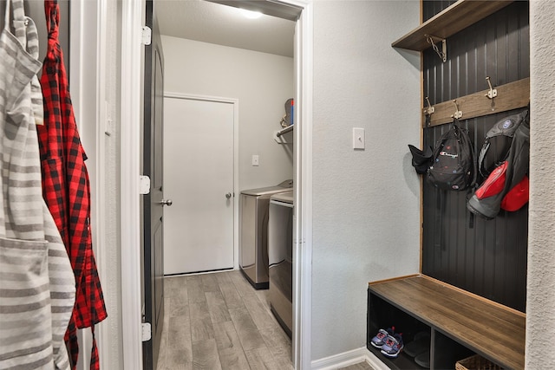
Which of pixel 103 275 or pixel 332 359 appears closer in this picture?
pixel 103 275

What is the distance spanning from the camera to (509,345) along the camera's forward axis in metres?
1.02

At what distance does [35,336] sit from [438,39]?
210 cm

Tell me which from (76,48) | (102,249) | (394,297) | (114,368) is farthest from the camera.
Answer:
(394,297)

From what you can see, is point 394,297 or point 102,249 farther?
point 394,297

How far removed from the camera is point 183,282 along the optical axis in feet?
8.99

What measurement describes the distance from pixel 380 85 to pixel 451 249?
108 centimetres

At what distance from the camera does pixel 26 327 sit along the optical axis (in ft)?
1.29

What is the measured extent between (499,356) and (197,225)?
2665 millimetres

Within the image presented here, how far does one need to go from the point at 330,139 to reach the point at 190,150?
1931 millimetres

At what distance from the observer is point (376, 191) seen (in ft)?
5.32

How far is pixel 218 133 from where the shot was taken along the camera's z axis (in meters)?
3.05

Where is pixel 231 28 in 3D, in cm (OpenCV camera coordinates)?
(-47, -161, 269)

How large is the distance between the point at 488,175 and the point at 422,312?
29.7 inches

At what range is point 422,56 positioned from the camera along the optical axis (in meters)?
1.73

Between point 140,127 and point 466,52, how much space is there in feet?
5.89

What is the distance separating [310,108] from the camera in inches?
57.1

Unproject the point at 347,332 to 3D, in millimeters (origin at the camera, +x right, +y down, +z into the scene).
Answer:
(419, 885, 1570)

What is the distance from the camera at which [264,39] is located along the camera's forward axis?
2904 mm

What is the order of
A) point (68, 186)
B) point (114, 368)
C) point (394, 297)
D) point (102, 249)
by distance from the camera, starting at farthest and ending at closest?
point (394, 297)
point (114, 368)
point (102, 249)
point (68, 186)

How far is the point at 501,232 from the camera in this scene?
130 cm

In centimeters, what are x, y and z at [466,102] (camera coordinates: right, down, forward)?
(105, -46, 145)

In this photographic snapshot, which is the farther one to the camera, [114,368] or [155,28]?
[155,28]
